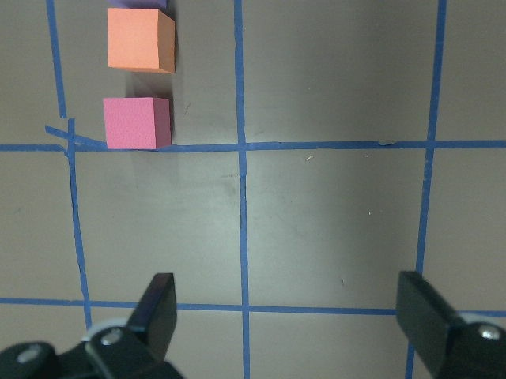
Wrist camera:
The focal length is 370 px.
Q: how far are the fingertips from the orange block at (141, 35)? Approximately 350 millimeters.
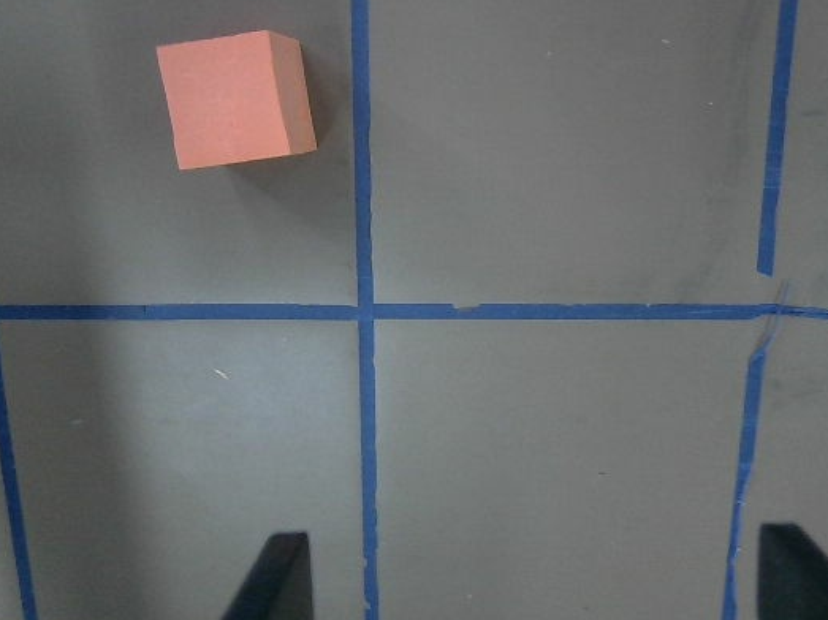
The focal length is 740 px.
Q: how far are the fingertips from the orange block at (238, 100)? Approximately 289 millimeters.
